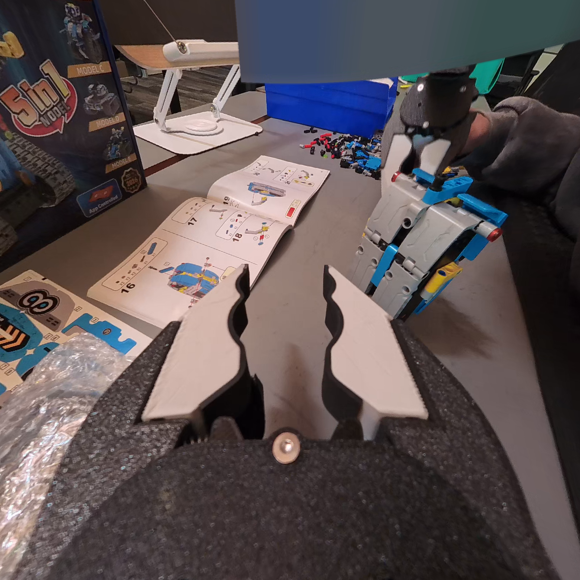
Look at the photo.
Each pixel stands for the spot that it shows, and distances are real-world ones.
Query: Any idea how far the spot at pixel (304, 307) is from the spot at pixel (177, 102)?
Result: Somewhere around 2592 mm.
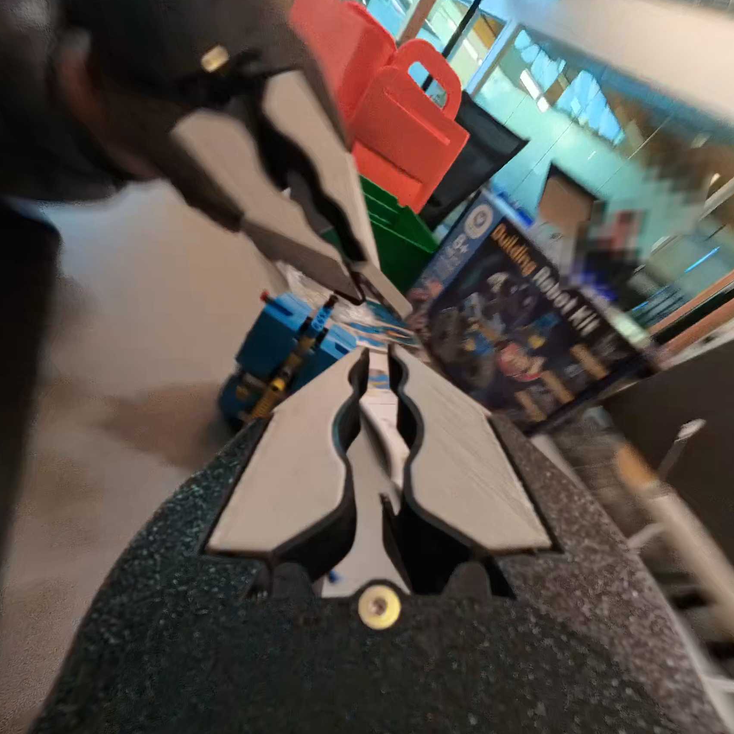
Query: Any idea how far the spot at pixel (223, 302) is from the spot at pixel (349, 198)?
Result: Somewhere around 249 mm.
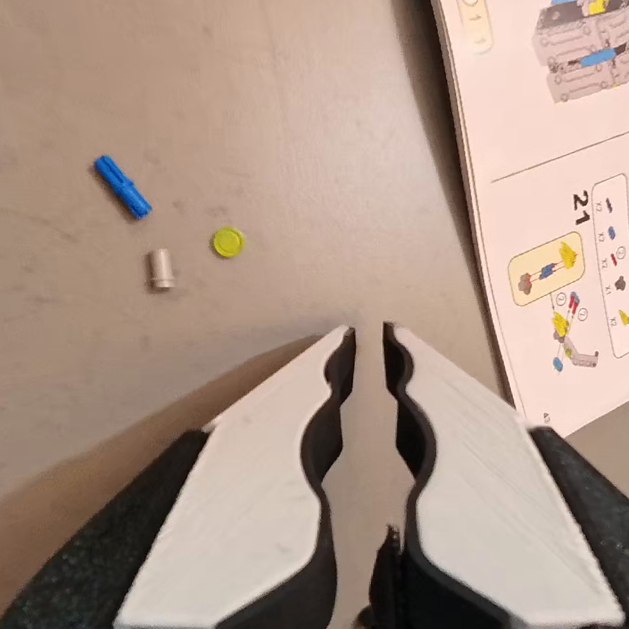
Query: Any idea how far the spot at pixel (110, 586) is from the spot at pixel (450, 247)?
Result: Somewhere around 143 mm.
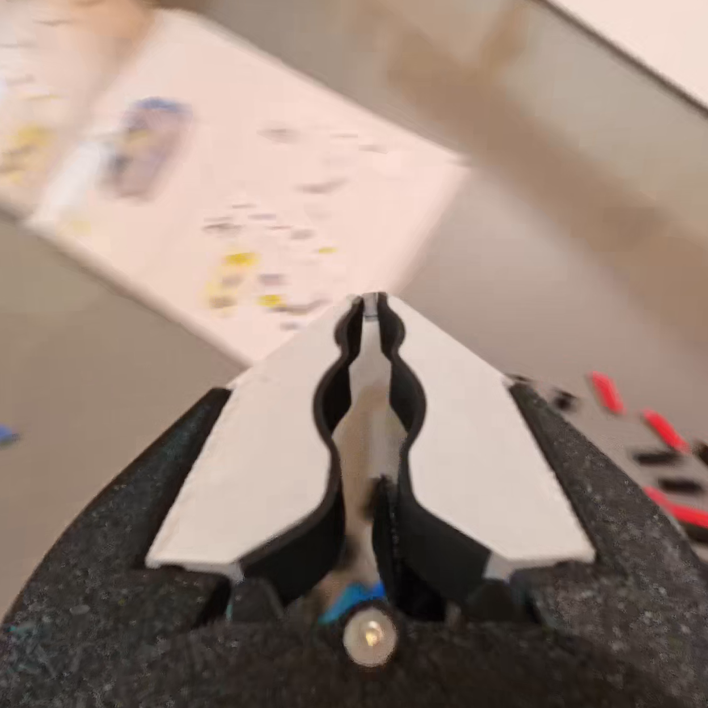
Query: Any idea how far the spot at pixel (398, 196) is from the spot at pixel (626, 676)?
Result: Somewhere around 190 mm.
